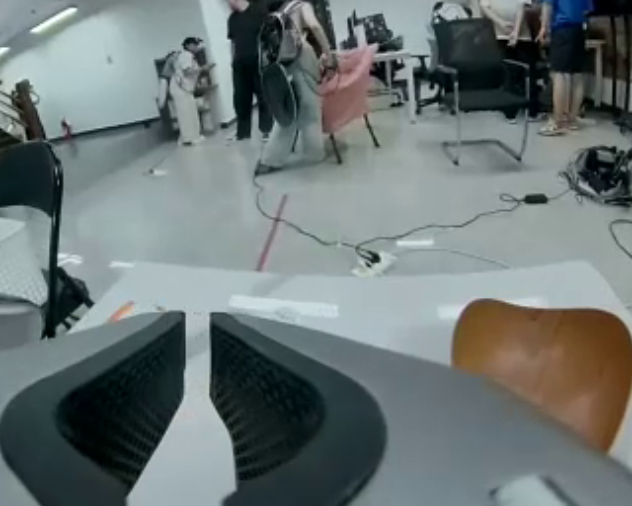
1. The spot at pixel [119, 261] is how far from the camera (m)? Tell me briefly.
Measured from the camera, the spot at pixel [119, 261] is 1.40 m away.
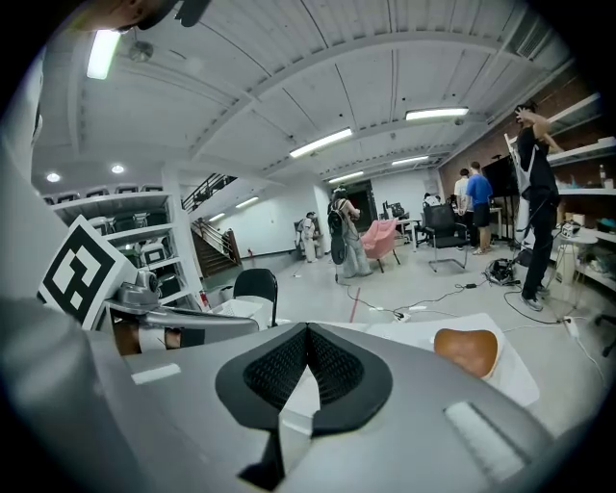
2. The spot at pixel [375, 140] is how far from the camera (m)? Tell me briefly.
Measured from the camera, the spot at pixel [375, 140] is 2.96 m away.
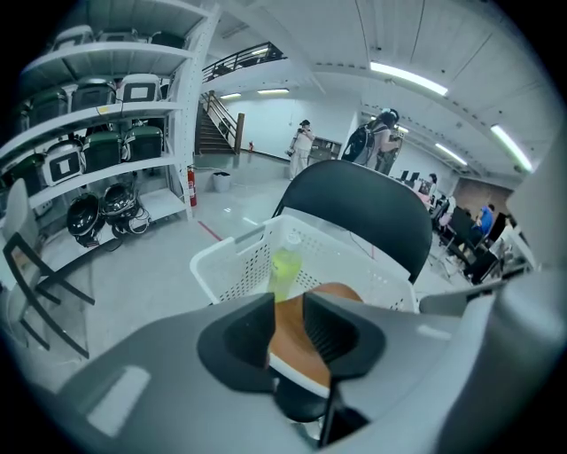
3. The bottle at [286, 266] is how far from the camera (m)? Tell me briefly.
Measured from the camera, the bottle at [286, 266] is 0.25 m away.
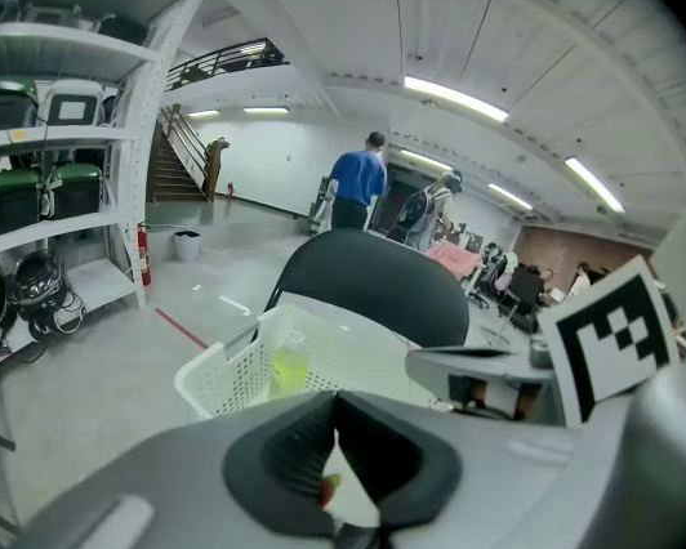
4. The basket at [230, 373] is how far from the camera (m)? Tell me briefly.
Measured from the camera, the basket at [230, 373] is 0.25 m away.
